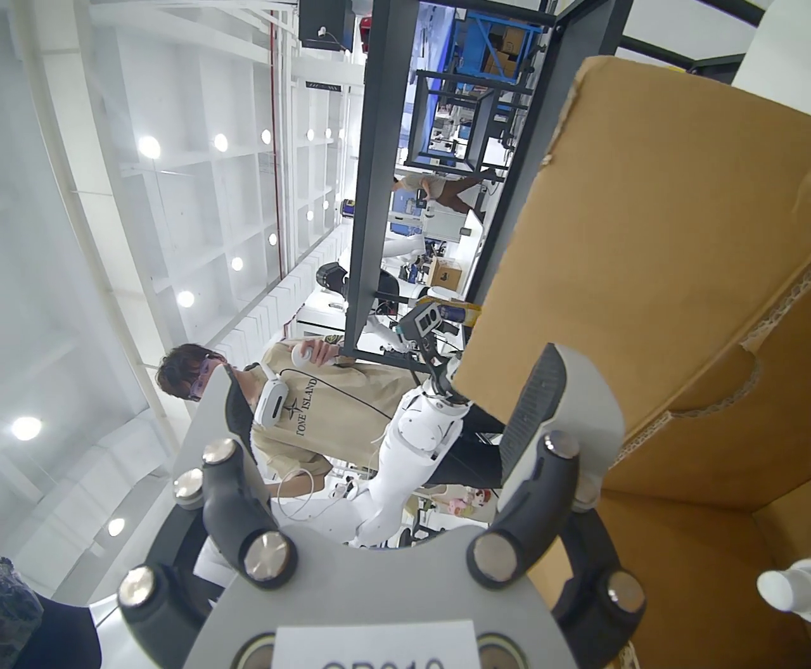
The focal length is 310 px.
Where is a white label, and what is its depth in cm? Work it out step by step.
Pixel: (421, 644)
Edge pixels: (275, 644), (476, 644)
Size in pixels = 476 - 275 = 201 px
Real size: about 3.1 cm
Depth = focal length * real size / size in pixels = 310 * 3.1 / 201 = 4.8 cm
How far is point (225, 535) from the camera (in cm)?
6.2
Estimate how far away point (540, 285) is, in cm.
19.1
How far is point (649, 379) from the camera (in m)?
0.161
